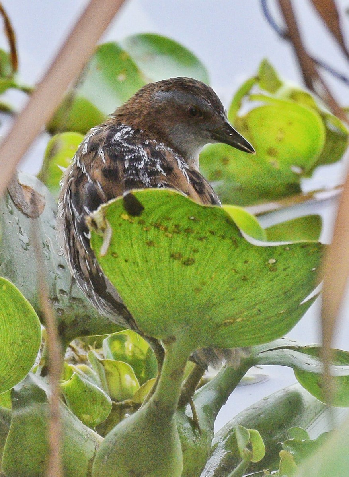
Q1. Please check if the bird at pixel (x=140, y=162)'s width goes beyond 0.036 m. True or false?
A1. True

